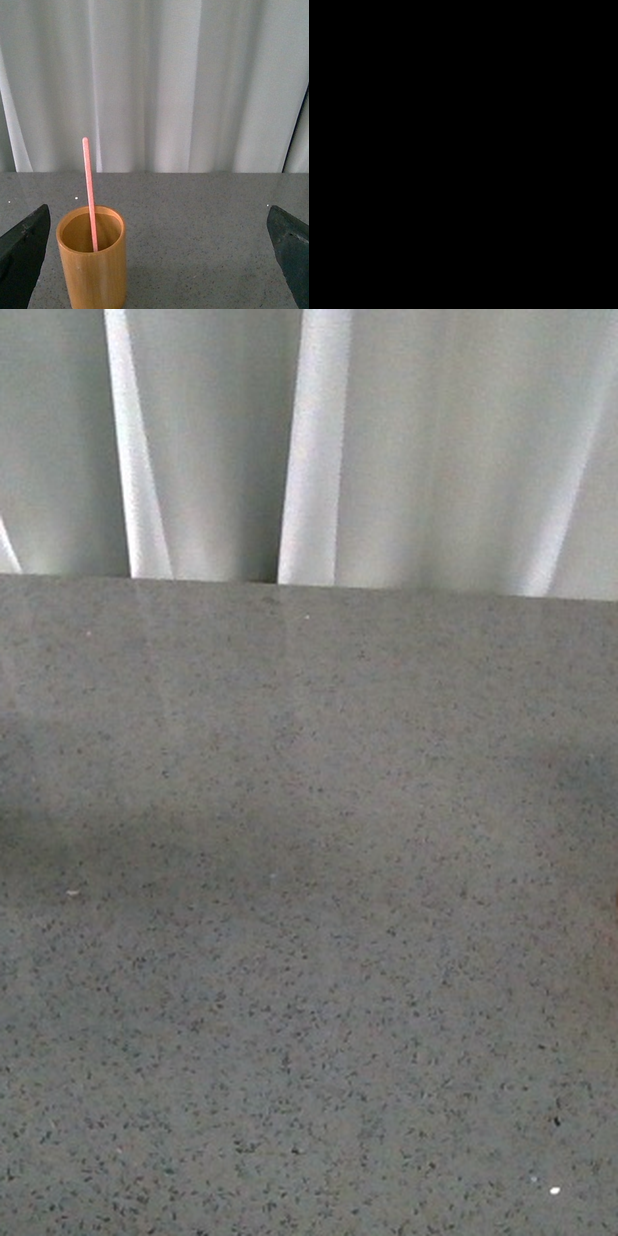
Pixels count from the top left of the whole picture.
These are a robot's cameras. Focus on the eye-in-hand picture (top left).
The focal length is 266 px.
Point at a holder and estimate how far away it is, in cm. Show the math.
Pixel: (92, 262)
Endpoints: (60, 257), (125, 257)
Span in pixels = 125 - 60 = 65 px
True span: about 7.2 cm
Depth = focal length * true span / span in pixels = 266 * 7.2 / 65 = 29.5 cm
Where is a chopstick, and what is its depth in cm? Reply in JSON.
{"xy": [90, 190], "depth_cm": 32.5}
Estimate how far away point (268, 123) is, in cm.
57.3
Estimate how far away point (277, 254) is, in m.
0.09
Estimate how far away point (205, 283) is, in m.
0.39
